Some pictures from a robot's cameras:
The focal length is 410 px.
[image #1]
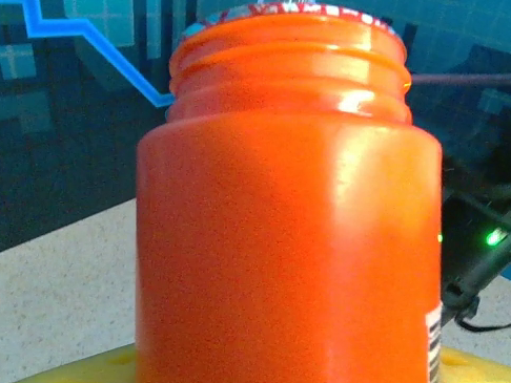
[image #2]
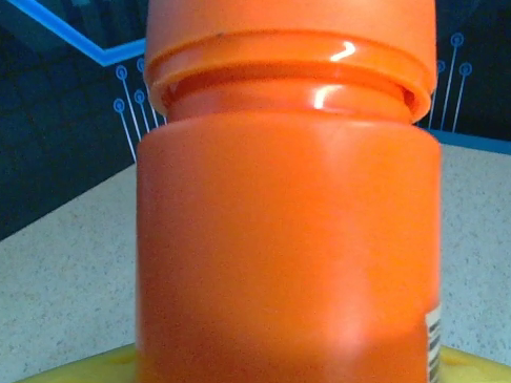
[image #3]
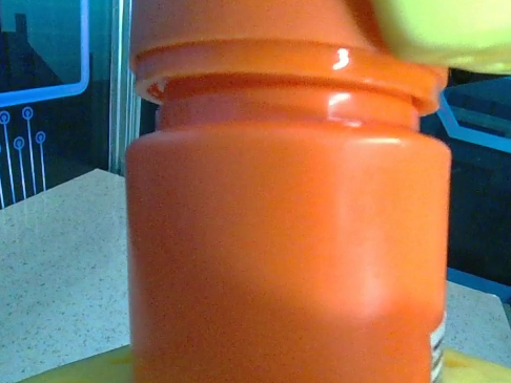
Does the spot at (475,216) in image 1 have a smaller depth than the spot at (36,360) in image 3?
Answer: yes
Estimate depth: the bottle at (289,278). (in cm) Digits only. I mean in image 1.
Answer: 4.9
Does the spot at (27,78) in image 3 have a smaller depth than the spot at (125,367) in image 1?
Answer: no
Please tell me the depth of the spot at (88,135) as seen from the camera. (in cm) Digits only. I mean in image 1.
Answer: 54.7
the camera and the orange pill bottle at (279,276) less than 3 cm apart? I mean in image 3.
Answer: no
